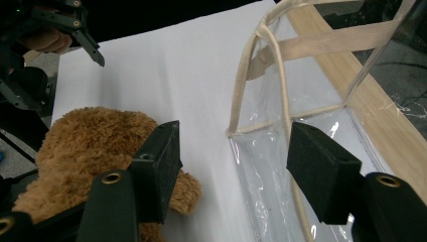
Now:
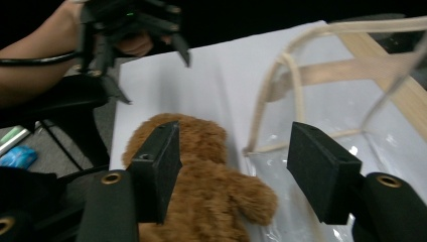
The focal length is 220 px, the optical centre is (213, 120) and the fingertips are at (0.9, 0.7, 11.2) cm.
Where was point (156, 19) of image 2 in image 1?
[54, 15]
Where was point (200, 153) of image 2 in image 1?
[113, 148]
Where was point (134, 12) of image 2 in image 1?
[21, 8]
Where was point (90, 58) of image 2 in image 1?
out of view
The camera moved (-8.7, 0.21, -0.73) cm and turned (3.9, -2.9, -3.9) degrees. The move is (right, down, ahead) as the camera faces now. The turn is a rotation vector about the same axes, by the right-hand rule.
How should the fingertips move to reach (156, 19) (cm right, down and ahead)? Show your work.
Match in image 1: (54, 15)
Lens distortion: small
Without the rotation = (54, 15) rotated by (-3.9, 2.9, 3.9) degrees = (81, 26)
Parallax in x = 81 − 156 = -75 px
Pixels from centre = 81 − 213 = -132 px
Depth = (focal length × move right − pixels from centre × move ahead) / parallax = (220 × (-8.7) − (-132) × (-0.73)) / (-75) = (-1914 − 96.36) / (-75) = -2010.36 / (-75) = 26.8 cm
Right of the camera = (x − centre x) × depth / focal length = (156 − 213) × 26.8 / 220 = -6.9 cm
Down from the camera = (y − centre y) × depth / focal length = (19 − 120) × 26.8 / 220 = -12.3 cm
Offset = (right, down, depth) − fingertips = (-6.9, -12.3, 26.8) − (0.9, 0.7, 11.2) = (-7.8, -13.0, 15.6) cm
Would closing now pinch that exact spot? no
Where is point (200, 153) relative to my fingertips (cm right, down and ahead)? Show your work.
Match in image 1: (113, 148)
Lens distortion: small
Without the rotation = (113, 148) rotated by (-3.9, 2.9, 3.9) degrees = (123, 156)
Parallax in x = 123 − 200 = -77 px
Pixels from centre = 123 − 213 = -90 px
Depth = (focal length × move right − pixels from centre × move ahead) / parallax = (220 × (-8.7) − (-90) × (-0.73)) / (-77) = (-1914 − 65.7) / (-77) = -1979.7 / (-77) = 25.7 cm
Right of the camera = (x − centre x) × depth / focal length = (200 − 213) × 25.7 / 220 = -1.5 cm
Down from the camera = (y − centre y) × depth / focal length = (153 − 120) × 25.7 / 220 = 3.9 cm
Offset = (right, down, depth) − fingertips = (-1.5, 3.9, 25.7) − (0.9, 0.7, 11.2) = (-2.4, 3.2, 14.5) cm
Would closing now pinch that exact spot? no
